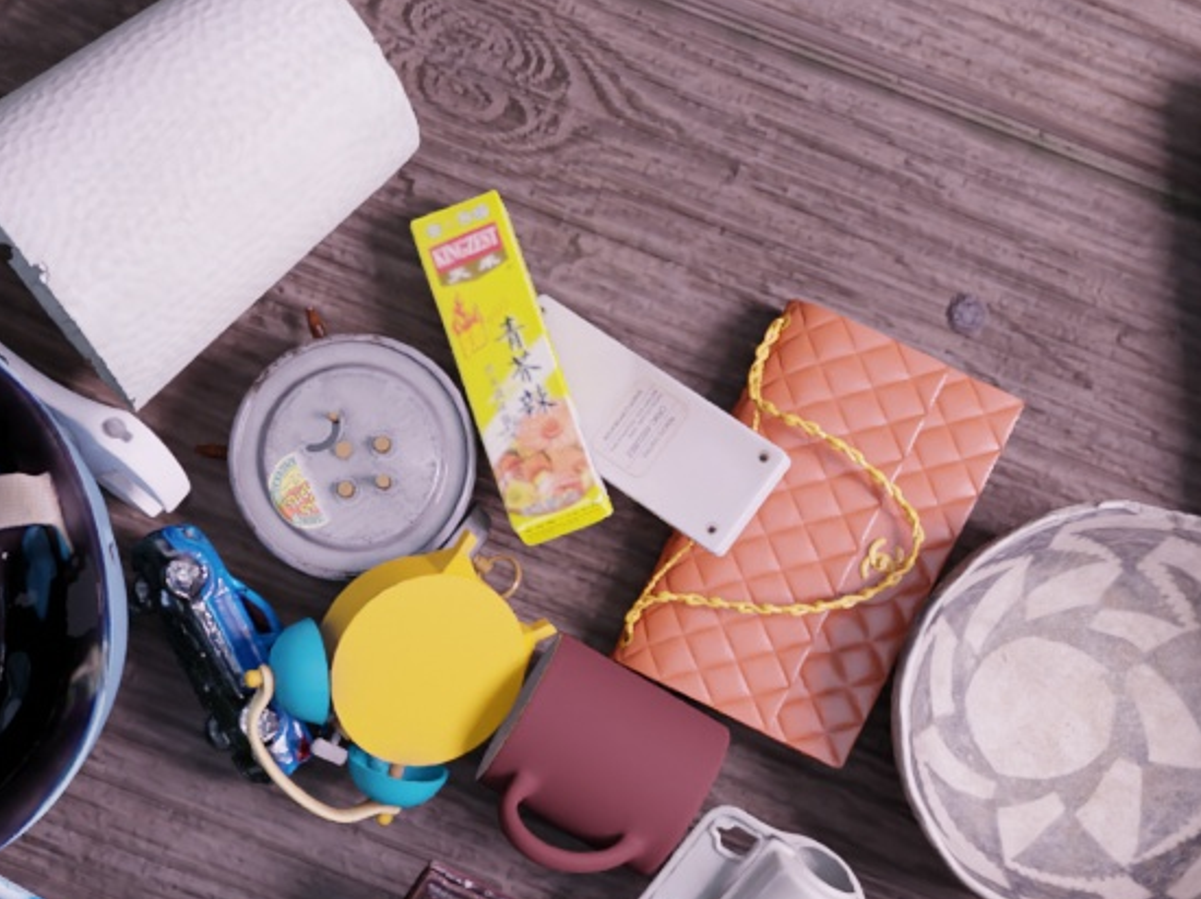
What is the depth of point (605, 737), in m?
0.801
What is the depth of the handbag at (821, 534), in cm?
85.5
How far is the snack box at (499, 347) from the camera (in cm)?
84.5
